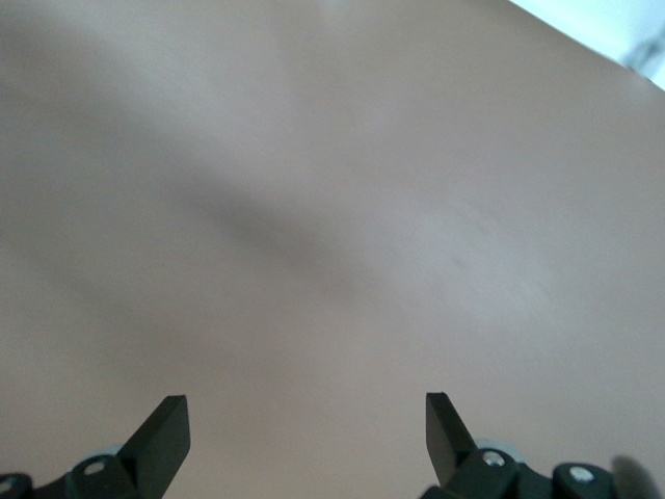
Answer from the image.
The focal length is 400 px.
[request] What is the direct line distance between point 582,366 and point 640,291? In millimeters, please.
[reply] About 109 millimeters, straight-line.
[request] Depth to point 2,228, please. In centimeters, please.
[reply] That's 50.9 centimeters.
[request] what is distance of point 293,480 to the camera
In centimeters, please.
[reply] It's 50.4 centimeters away.
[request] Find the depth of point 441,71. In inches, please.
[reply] Around 18.2 inches.
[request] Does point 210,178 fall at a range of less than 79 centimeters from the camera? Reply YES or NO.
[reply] YES.
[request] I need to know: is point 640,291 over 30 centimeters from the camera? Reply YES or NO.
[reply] YES.
